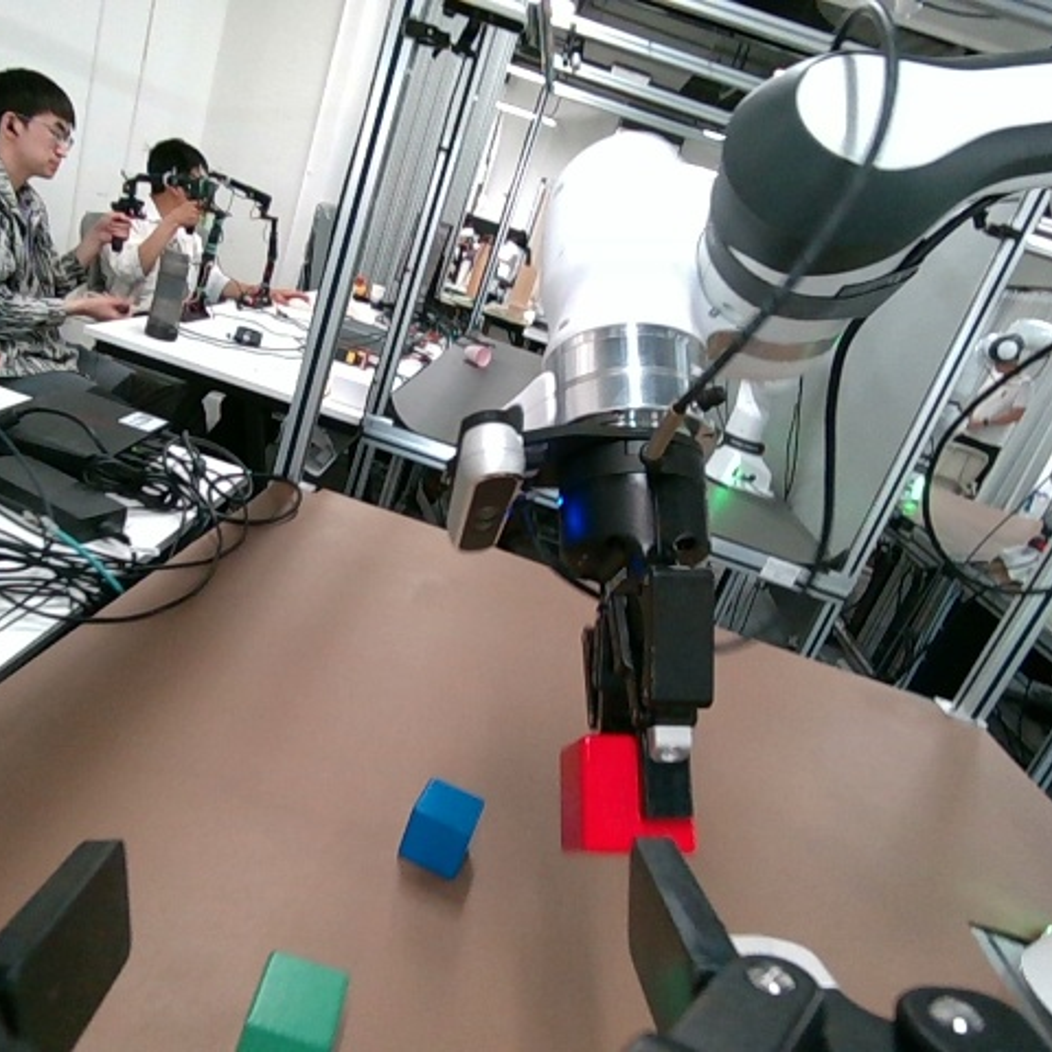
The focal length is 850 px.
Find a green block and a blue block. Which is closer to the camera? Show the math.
Green block: at (299, 1007), depth ≈ 46.7 cm
Blue block: at (443, 816), depth ≈ 65.7 cm
Depths: 46.7 < 65.7
Closer to the camera: green block
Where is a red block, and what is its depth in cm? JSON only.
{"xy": [599, 779], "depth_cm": 43.8}
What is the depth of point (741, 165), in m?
0.382
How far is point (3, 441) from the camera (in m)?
1.018
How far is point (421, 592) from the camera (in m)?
1.157
